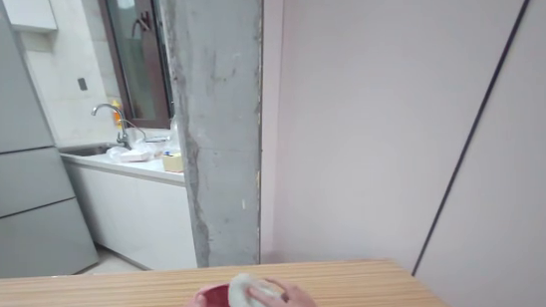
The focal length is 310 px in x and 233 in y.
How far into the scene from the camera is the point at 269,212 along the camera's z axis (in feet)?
2.674

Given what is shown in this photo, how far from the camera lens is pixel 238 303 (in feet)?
1.024

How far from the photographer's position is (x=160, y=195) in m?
1.302

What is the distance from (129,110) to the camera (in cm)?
209.1

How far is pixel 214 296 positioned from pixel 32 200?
1364 millimetres

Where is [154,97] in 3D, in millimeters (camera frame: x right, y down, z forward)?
(-772, -462, 2123)

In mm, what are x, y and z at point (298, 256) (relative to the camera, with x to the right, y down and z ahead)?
(74, 362, 796)

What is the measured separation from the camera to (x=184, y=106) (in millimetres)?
818

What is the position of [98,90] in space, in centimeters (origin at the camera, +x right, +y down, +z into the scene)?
(-114.7, -54.1, 211.3)

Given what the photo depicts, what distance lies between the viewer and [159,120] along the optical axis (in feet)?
6.997

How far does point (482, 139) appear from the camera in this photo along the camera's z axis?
574 millimetres

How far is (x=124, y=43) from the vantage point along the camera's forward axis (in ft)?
7.122

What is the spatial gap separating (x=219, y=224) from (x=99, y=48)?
5.923ft

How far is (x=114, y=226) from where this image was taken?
1523 millimetres
